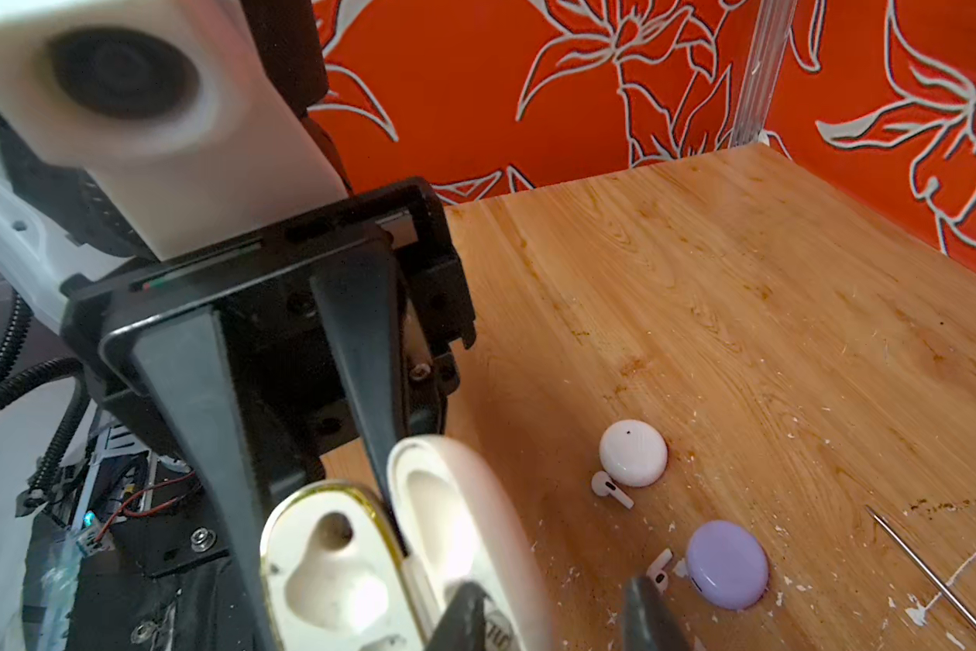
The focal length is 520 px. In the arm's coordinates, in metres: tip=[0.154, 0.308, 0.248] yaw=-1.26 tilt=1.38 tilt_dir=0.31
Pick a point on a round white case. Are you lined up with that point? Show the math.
Round white case: at (632, 451)
Spot straight below the gripper: (550, 604)
Offset right in the picture ≈ 0.061 m
Offset up in the picture ≈ 0.194 m
Picture right, in the arm's axes = (cos(yaw), sin(yaw)) = (cos(-1.26), sin(-1.26)) = (0.306, -0.952)
Picture up, in the arm's axes = (-sin(yaw), cos(yaw)) = (0.952, 0.306)
Move = offset right * picture right + offset up * picture up = 0.061 * (0.306, -0.952) + 0.194 * (0.952, 0.306) = (0.203, 0.001) m
Goal = tip + move = (0.154, 0.308) + (0.203, 0.001) = (0.357, 0.309) m
Distance to move = sqrt(0.203^2 + 0.001^2) = 0.203 m
Lined up (within 0.02 m)? 0.203 >= 0.02, so no
